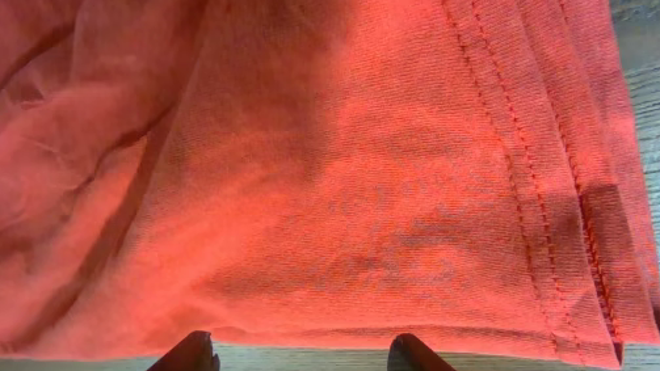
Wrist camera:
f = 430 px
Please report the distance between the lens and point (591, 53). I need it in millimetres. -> 107 mm.
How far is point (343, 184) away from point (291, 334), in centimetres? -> 7.3 cm.
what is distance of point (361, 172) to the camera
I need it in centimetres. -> 13.1 cm.
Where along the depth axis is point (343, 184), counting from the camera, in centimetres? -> 13.3 cm.
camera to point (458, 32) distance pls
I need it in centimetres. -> 11.0 cm.
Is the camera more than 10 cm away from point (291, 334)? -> Yes.
